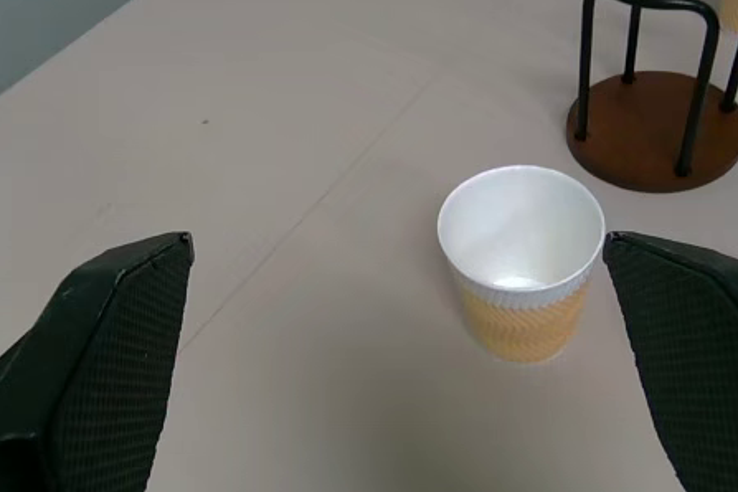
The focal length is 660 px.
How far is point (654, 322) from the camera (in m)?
0.090
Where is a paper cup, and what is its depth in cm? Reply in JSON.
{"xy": [520, 228], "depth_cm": 32.4}
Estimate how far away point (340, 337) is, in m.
0.370
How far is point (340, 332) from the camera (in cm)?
37.3
